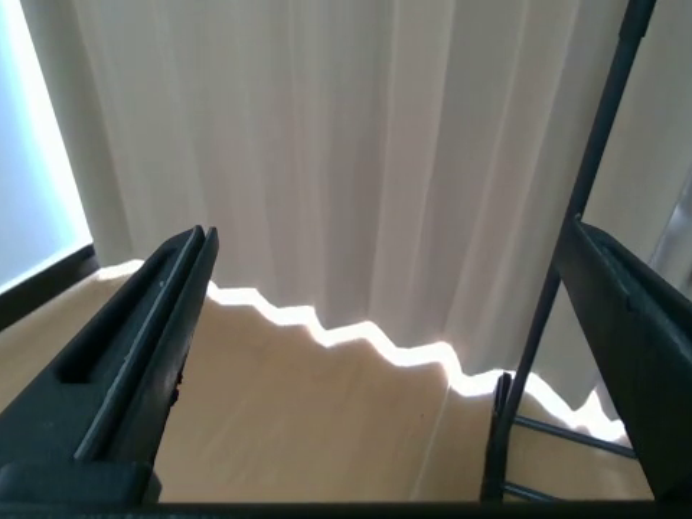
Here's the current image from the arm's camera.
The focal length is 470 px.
Q: Does pixel column 175, row 193 appear closer to the camera than pixel column 381, row 205 in this picture? Reply YES or NO.
A: NO.
Q: Estimate depth: pixel column 545, row 199.
A: Pixel column 545, row 199 sits about 33 inches away.
Q: Of the two, pixel column 443, row 39 and pixel column 227, row 332, which one is farther back?
A: Pixel column 227, row 332 lies farther out.
